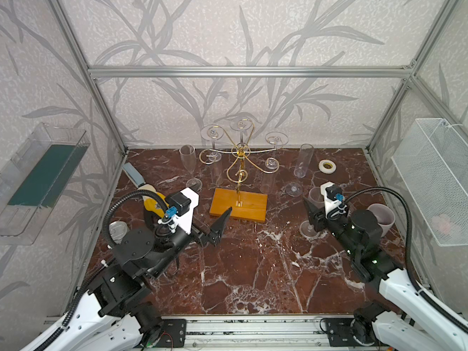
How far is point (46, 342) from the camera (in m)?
0.425
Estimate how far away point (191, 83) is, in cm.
103.3
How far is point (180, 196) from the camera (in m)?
0.477
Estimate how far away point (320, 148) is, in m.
1.246
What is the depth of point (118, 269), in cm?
48.9
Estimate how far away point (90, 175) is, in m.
1.024
